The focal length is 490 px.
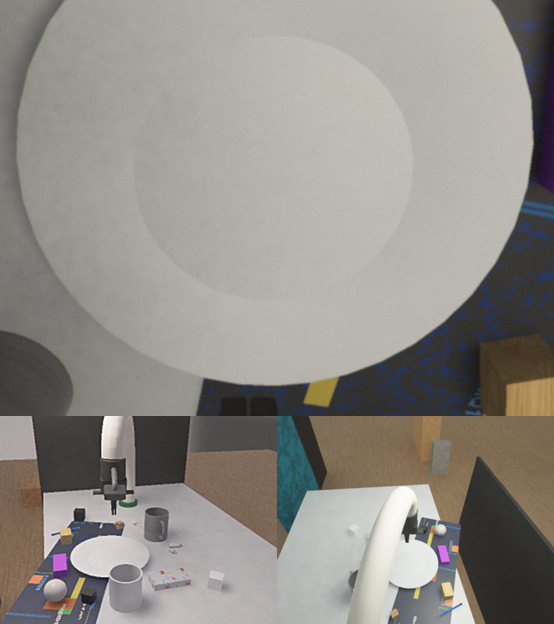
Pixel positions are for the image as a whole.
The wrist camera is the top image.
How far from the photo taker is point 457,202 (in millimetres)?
259

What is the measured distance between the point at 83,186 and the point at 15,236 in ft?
0.196

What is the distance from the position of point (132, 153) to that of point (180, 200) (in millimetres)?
34

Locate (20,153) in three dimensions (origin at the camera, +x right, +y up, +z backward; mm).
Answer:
(-123, 26, -230)

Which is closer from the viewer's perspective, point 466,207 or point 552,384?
point 466,207

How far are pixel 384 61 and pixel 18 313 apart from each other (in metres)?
0.250

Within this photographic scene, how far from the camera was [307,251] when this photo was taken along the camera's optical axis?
0.274m

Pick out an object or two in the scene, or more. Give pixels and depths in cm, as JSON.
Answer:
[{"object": "plate", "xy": [274, 157], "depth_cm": 25.1}]

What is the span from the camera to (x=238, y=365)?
0.290m

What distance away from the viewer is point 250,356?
0.290m

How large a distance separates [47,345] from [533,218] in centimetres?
29.5

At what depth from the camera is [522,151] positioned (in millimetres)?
244

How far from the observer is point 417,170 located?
10.14 inches

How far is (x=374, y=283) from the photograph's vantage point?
0.280 meters

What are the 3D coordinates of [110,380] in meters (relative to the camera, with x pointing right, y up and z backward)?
(-0.108, -0.112, -0.311)

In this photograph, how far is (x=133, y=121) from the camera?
239mm
